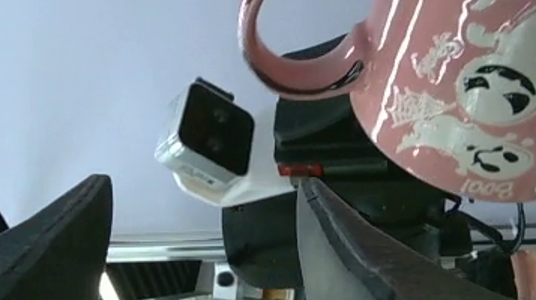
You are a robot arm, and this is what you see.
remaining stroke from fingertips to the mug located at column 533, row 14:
3.2 cm.
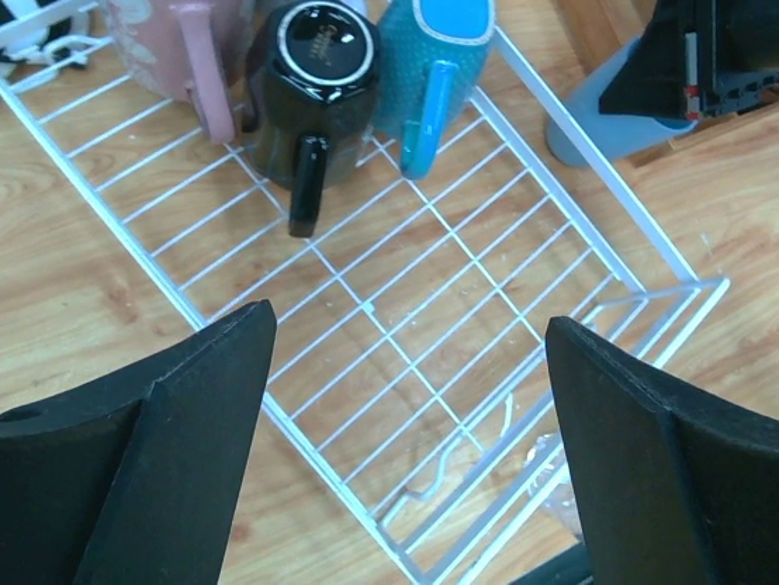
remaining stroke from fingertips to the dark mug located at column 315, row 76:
15.4 cm.
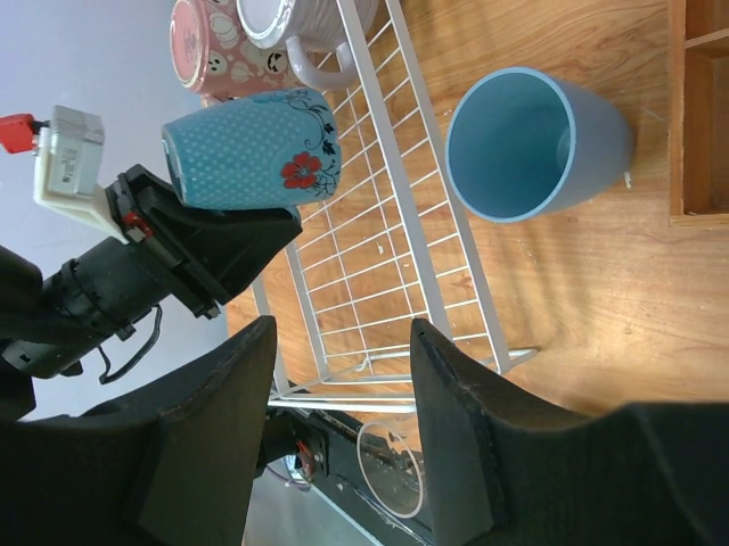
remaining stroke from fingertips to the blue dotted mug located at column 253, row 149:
15.6 cm.
